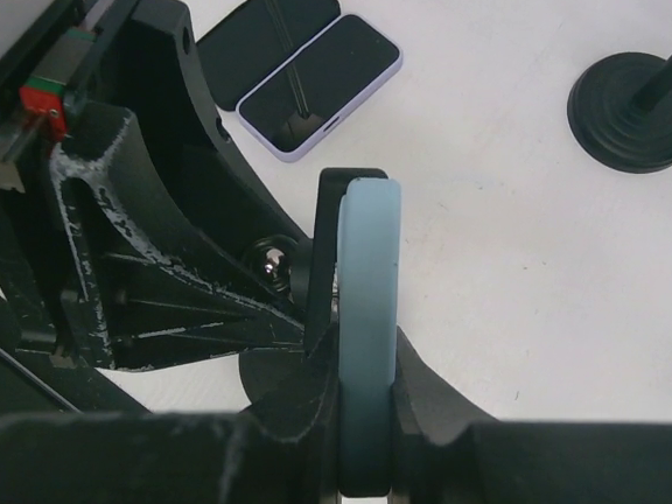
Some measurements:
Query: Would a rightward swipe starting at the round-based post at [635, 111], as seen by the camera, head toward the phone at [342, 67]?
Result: no
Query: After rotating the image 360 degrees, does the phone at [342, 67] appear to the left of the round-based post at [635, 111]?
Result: yes
